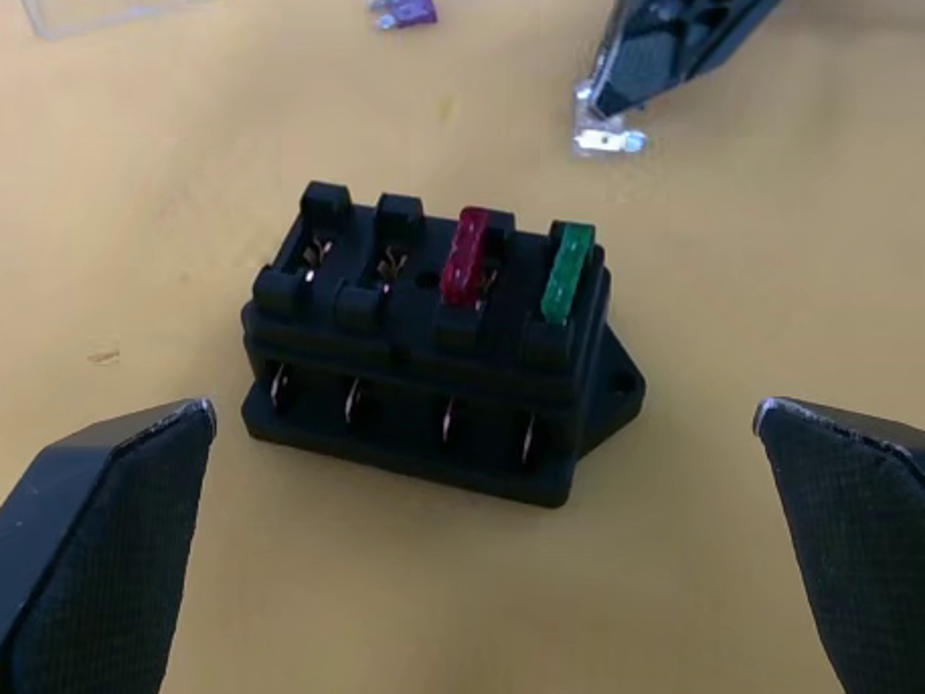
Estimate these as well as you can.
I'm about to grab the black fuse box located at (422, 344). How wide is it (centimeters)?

5.0 cm.

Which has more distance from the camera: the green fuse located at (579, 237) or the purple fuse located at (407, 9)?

The purple fuse.

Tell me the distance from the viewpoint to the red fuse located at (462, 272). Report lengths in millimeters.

134 mm.

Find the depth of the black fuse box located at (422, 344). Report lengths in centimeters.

13.6 cm.

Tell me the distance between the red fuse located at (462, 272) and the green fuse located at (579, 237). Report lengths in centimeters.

2.1 cm.

